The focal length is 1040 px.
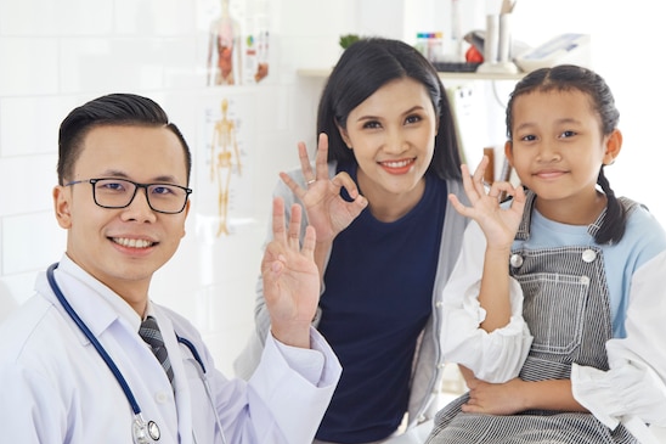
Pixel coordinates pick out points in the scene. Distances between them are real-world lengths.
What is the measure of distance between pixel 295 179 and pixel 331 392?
2.19 feet

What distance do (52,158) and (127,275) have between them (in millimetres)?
1331

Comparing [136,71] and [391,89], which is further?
[136,71]

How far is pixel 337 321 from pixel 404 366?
20cm

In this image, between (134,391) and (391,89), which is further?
(391,89)

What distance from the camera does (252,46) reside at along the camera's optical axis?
341cm

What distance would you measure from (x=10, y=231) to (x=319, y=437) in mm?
920

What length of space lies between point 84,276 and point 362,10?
270 centimetres

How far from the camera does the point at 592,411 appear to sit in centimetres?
174

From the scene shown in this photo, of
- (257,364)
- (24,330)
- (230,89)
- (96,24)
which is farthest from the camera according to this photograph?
(230,89)

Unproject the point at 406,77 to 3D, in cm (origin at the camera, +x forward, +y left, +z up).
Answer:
(209, -15, 29)

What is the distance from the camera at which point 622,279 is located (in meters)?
1.85

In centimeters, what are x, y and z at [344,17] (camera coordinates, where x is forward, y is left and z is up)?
(385, -4, 76)

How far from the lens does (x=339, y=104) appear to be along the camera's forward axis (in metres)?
2.13

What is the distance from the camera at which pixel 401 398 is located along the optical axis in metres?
2.34

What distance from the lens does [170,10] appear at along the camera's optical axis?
306cm

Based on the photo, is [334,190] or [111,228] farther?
[334,190]

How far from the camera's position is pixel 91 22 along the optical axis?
2.76m

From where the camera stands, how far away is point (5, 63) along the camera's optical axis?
2.50 m

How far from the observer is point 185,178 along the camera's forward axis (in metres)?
1.50

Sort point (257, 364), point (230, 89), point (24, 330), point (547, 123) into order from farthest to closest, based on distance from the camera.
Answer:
1. point (230, 89)
2. point (257, 364)
3. point (547, 123)
4. point (24, 330)

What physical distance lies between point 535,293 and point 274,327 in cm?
52

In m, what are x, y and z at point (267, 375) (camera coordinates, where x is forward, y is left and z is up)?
(1.66, 0.10, -0.24)
